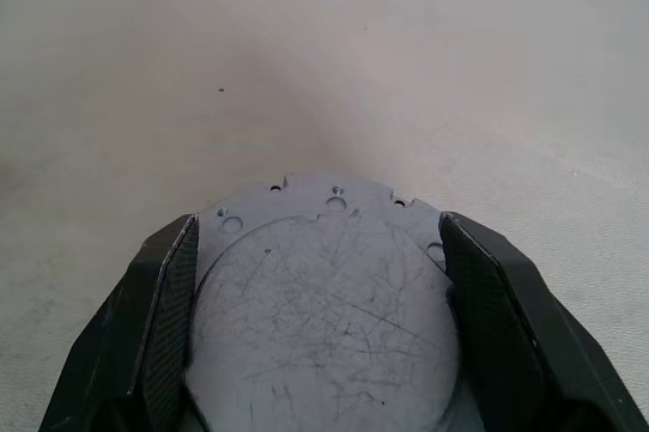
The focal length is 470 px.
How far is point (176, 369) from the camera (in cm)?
7.8
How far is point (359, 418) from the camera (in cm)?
7.5
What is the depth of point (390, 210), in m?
0.105
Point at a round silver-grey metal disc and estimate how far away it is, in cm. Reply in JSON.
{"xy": [326, 344], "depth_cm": 8.3}
